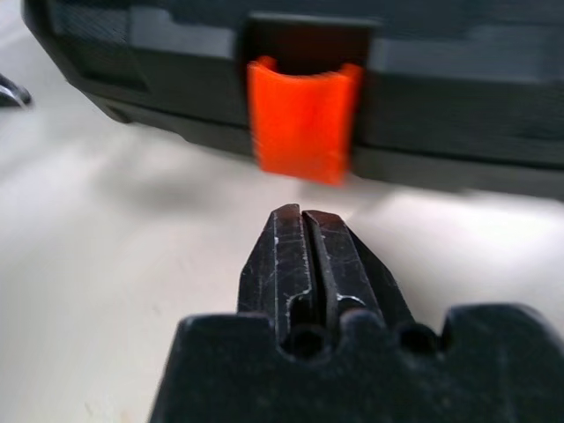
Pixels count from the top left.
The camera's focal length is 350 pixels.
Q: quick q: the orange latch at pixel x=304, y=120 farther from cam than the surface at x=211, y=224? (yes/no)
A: no
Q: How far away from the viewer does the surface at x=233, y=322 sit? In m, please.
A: ~0.059 meters
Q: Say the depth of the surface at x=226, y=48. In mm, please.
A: ~99 millimeters
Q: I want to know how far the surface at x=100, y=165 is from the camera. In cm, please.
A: ~16.6 centimeters
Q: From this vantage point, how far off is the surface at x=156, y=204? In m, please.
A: ~0.149 meters
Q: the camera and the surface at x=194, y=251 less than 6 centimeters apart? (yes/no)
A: no
